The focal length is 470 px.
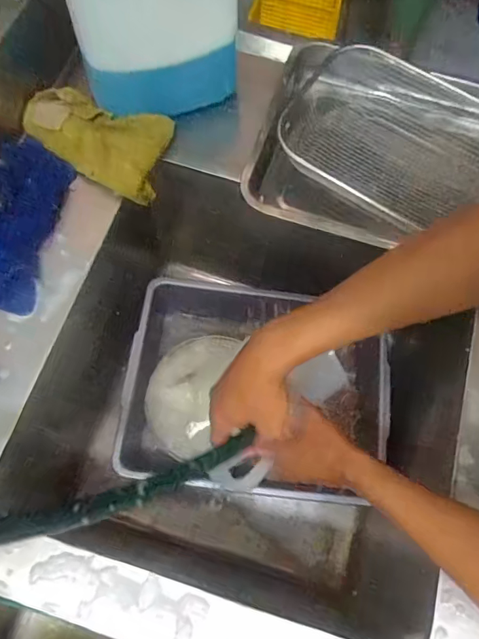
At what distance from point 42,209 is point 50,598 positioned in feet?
1.373

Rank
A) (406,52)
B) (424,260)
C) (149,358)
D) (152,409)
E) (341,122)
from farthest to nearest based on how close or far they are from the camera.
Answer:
(406,52) → (149,358) → (152,409) → (341,122) → (424,260)

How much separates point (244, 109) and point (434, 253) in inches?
21.00

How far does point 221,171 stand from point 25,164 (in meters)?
0.243

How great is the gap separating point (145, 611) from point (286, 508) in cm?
34.9

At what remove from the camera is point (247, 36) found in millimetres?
687

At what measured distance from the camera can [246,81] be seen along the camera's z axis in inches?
28.48

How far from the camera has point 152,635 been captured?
43.4 cm

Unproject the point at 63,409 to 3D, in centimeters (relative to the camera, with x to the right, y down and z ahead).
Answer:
(-28.6, 14.7, 77.1)

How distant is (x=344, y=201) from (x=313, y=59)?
0.202 metres

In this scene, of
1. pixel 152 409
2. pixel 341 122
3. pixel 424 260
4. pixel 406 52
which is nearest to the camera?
pixel 424 260

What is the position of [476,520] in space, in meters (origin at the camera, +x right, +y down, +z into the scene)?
(0.197, 0.167, 0.394)

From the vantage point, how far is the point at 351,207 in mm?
618

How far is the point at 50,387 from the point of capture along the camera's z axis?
0.770 metres

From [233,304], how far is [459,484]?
459 millimetres

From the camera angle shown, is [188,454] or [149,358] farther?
[149,358]

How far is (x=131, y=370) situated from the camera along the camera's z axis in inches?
28.60

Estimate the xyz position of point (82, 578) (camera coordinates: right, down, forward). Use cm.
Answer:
(-14.8, 24.5, 44.8)

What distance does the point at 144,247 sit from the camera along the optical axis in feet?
2.725

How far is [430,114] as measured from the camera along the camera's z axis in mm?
648

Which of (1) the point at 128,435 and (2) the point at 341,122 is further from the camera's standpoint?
(1) the point at 128,435

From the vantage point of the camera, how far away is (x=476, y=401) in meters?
0.526

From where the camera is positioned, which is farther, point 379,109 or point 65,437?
point 65,437
